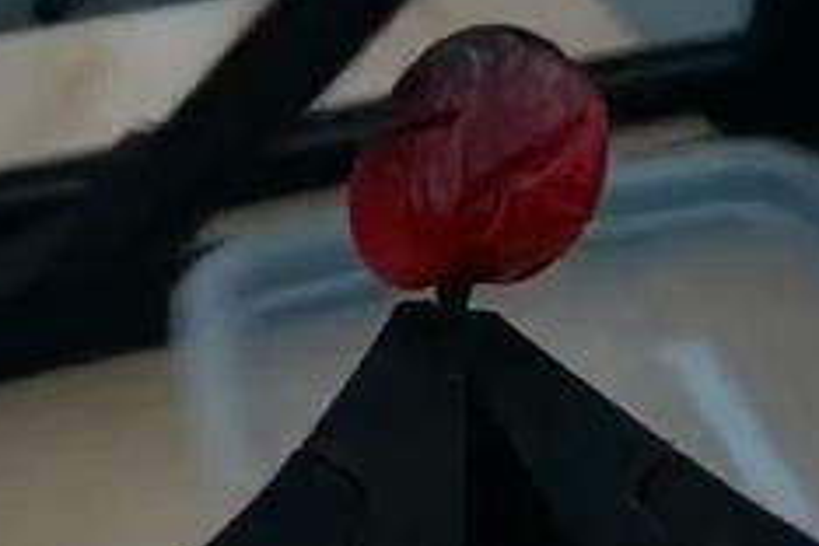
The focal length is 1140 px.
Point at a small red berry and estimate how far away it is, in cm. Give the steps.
Position in the image: (481, 162)
Edge pixels: (425, 289), (548, 44)
Size in pixels = sqrt((548 - 425)**2 + (289 - 44)**2) = 274 px
Physical size ~ 2.6 cm
Depth = focal length * physical size / size in pixels = 1140 * 2.6 / 274 = 10.8 cm
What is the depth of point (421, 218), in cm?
10.5
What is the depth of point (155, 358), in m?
0.324
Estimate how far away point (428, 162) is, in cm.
10.5
